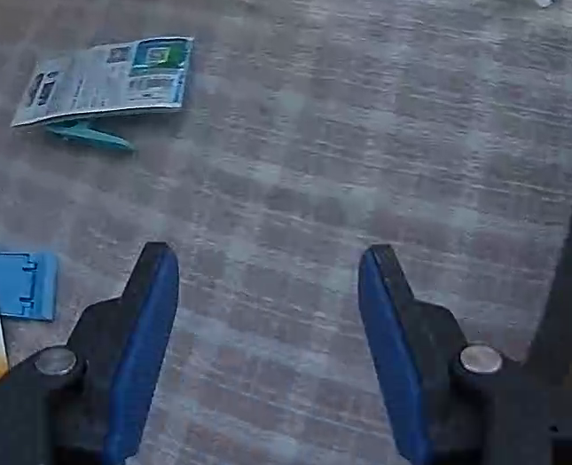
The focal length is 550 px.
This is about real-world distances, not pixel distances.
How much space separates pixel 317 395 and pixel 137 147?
156 mm

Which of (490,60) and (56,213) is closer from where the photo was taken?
(490,60)

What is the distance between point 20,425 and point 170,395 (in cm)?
18.4

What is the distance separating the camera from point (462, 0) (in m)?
0.267

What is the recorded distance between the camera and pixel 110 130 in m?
0.287

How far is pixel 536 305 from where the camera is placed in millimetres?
223

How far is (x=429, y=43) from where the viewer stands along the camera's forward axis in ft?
0.868

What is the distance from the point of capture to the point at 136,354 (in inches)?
3.52

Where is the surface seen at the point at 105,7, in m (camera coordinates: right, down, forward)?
(-0.116, -0.140, 0.314)

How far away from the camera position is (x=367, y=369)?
0.756ft

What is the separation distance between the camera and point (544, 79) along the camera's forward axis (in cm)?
24.7

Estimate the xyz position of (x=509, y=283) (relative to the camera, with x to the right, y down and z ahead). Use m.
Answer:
(0.098, 0.026, 0.227)

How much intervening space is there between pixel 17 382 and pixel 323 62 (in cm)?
23.5

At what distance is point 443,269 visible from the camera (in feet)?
0.771

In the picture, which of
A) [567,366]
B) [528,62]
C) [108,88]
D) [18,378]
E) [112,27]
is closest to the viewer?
[18,378]

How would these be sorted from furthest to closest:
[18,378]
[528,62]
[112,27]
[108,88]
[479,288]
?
1. [112,27]
2. [108,88]
3. [528,62]
4. [479,288]
5. [18,378]

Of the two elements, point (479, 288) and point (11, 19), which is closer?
point (479, 288)

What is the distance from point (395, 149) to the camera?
0.832 ft

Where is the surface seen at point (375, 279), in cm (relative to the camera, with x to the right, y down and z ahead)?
(1.8, 1.0, 11.1)

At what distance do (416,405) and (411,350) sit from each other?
12 millimetres

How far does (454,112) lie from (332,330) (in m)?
0.118

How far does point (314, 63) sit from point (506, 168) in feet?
0.368

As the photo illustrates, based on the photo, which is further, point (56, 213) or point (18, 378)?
point (56, 213)
